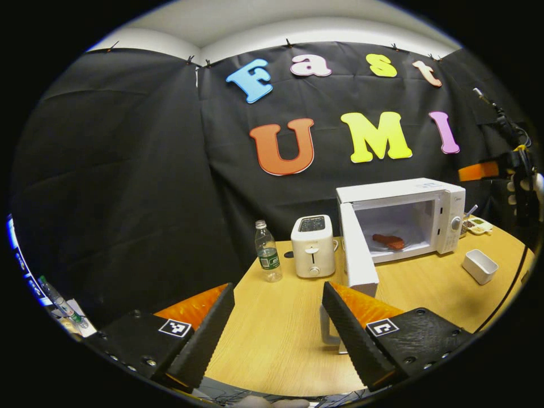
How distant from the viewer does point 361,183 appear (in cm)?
75.3

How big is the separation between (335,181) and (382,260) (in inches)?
17.86

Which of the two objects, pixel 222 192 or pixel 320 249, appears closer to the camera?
pixel 320 249

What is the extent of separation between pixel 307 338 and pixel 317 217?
431 millimetres

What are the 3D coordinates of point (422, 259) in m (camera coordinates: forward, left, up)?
(0.387, -0.457, -0.193)

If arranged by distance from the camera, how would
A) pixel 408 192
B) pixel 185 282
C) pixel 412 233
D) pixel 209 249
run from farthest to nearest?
pixel 209 249
pixel 185 282
pixel 412 233
pixel 408 192

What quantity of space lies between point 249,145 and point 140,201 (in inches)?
21.73

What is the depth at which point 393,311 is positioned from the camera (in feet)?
0.245

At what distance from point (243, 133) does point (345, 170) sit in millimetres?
516

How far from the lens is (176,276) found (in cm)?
64.1

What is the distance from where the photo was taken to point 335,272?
47.6cm

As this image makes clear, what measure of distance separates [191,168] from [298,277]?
65.9cm

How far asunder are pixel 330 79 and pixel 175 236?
1120mm

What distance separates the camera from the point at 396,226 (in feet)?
1.843

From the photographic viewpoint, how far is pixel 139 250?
0.536 metres

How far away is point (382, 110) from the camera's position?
0.667 m

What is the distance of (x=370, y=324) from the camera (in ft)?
0.211

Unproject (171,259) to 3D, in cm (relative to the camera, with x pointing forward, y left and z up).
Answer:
(63.9, 41.9, -25.6)

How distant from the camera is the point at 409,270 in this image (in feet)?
1.223

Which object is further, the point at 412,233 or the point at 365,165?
the point at 365,165

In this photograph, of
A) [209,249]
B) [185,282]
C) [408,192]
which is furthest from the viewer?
[209,249]

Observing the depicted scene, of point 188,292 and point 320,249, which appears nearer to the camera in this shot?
point 320,249

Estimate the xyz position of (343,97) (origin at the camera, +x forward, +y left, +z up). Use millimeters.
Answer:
(700, -340, 604)
